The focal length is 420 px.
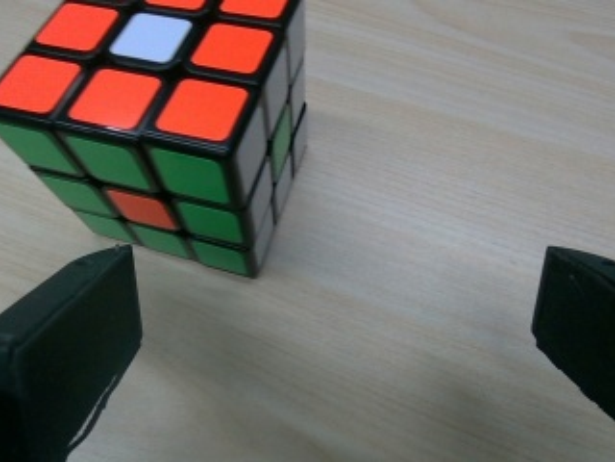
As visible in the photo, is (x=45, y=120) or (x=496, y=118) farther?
(x=496, y=118)

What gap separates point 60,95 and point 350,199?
8.8 centimetres

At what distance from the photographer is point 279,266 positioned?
128 mm

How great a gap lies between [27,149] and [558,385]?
5.67 inches

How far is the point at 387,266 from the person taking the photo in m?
0.129

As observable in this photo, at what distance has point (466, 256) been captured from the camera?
0.428 feet

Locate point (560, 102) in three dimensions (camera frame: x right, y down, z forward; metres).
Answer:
(0.098, -0.049, 0.162)

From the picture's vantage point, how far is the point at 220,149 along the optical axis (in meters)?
0.077

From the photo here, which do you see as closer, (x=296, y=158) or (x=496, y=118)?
(x=296, y=158)

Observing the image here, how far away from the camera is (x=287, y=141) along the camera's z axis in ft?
0.388

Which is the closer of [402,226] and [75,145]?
[75,145]

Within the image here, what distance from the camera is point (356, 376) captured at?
11.3 cm

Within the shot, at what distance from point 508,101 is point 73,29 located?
148mm

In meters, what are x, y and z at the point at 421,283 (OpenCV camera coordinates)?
(0.034, 0.016, 0.126)

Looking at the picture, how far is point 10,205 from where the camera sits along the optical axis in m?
0.137

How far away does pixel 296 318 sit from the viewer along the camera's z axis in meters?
0.120

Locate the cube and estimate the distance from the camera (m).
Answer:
[162,135], 0.079 m

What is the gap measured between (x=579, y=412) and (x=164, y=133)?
0.401 feet
